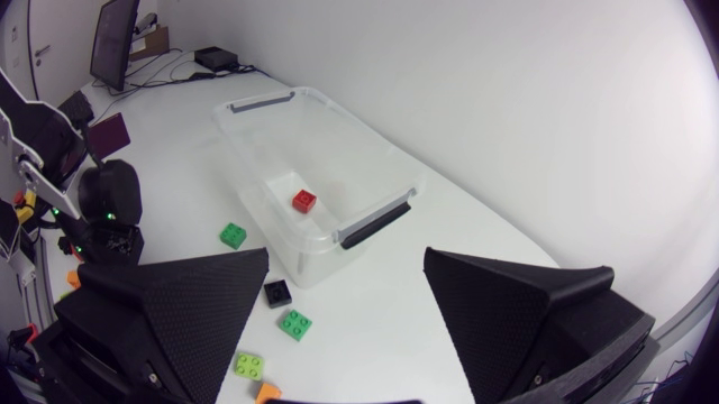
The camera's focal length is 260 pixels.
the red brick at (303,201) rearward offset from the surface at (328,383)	18 cm
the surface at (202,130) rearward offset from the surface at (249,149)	15 cm
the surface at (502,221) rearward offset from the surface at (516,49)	16 cm
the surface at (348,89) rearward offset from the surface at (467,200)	13 cm
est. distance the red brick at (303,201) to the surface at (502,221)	48 cm
